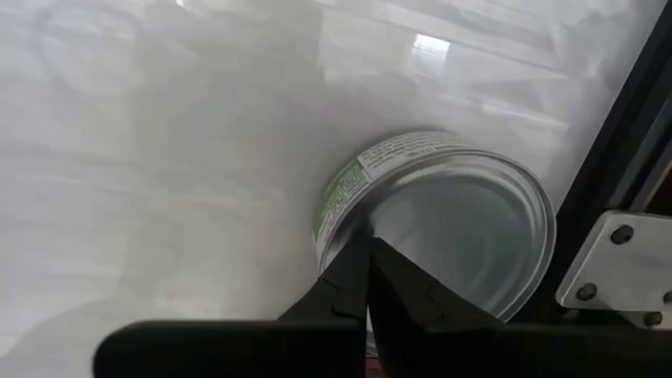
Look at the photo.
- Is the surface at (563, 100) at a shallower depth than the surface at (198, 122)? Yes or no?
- no
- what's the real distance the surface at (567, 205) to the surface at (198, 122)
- 6.5 inches
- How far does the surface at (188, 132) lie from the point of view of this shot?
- 4.7 inches
